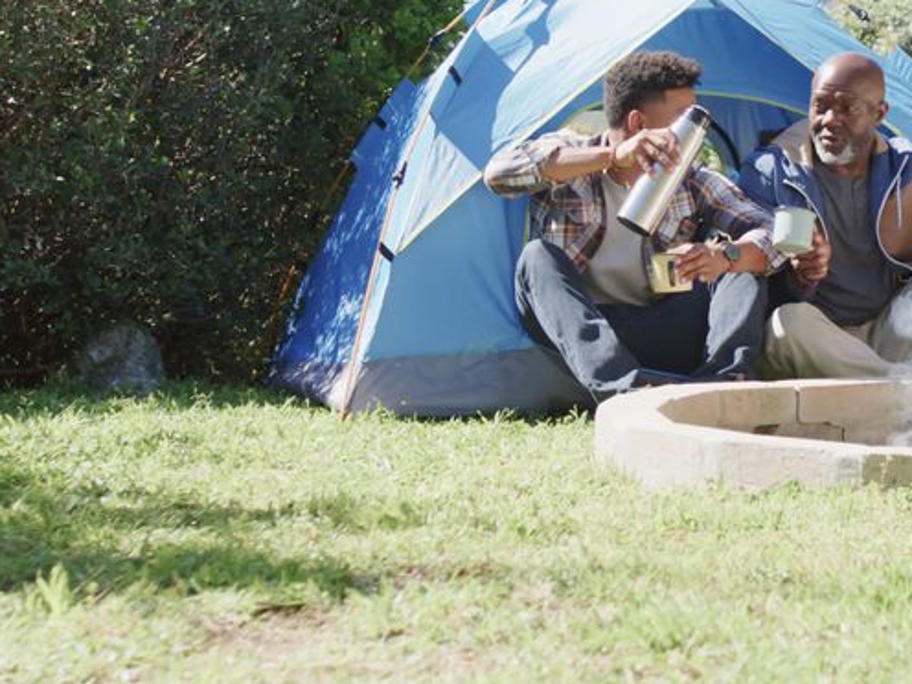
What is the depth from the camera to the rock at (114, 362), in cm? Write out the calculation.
Edges: (75, 366), (164, 366)
Actual size across the view ≈ 33.6 cm
Size in pixels = 164 - 75 = 89 px
Focal length ≈ 1760 px
Depth = focal length × actual size / size in pixels = 1760 × 33.6 / 89 = 664.4 cm
